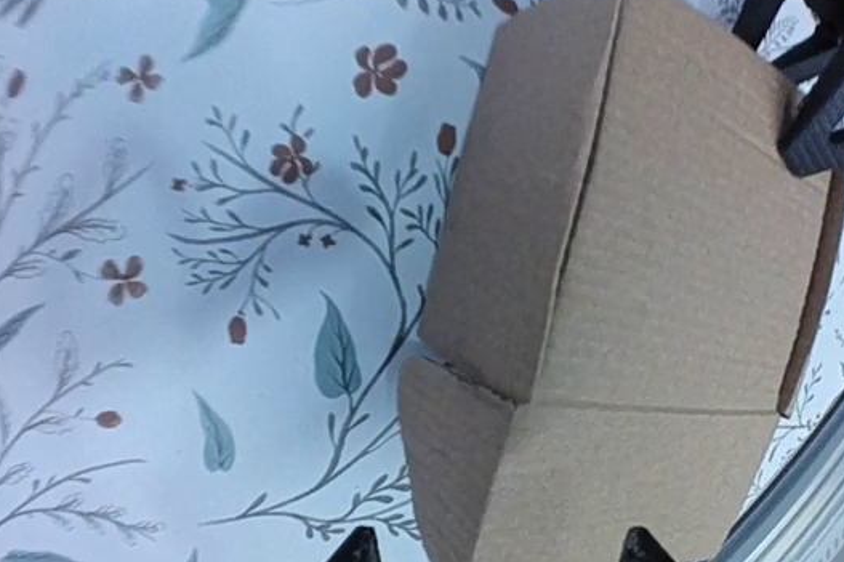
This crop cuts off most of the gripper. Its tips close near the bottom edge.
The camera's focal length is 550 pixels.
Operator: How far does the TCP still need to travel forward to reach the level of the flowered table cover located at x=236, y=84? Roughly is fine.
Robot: Approximately 8 cm.
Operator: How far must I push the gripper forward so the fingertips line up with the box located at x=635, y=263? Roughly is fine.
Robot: Approximately 5 cm.
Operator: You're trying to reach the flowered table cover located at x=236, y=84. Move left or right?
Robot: Should be left.
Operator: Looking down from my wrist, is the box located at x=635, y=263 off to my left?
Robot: no
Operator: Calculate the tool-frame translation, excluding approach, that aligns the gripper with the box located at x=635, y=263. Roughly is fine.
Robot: It's 3 cm right and 4 cm up in the gripper's frame.
